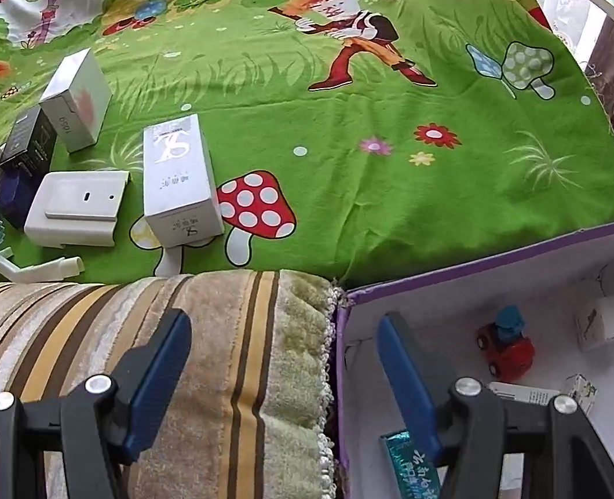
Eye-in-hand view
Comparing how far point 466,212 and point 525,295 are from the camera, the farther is point 525,295.
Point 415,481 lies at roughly 0.204 metres from the camera.
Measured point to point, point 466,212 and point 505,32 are 0.218 metres apart.
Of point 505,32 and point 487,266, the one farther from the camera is point 505,32.
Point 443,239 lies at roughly 0.207 metres from the camera.
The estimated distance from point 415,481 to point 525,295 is 0.175 metres.
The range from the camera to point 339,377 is 0.166 metres.
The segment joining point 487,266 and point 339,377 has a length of 0.109 metres.
